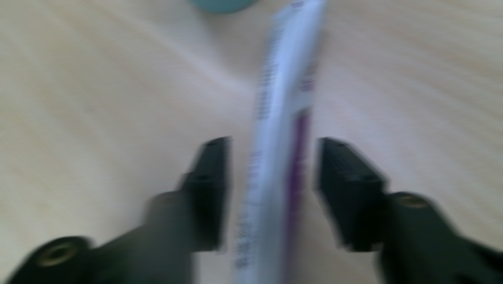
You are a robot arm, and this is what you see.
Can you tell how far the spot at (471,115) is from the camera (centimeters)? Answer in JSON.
{"value_cm": 13.9}

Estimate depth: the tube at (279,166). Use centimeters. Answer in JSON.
{"value_cm": 13.0}

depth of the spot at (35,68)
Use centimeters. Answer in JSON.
{"value_cm": 21.3}

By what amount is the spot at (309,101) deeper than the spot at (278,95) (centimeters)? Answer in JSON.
{"value_cm": 2.9}

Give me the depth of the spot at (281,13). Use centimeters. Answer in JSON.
{"value_cm": 15.3}

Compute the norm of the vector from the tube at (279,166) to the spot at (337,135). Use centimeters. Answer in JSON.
{"value_cm": 4.7}

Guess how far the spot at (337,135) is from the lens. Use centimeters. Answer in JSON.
{"value_cm": 15.4}

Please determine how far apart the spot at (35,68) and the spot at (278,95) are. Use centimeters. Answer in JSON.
{"value_cm": 21.5}

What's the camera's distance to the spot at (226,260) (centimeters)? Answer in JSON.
{"value_cm": 16.0}

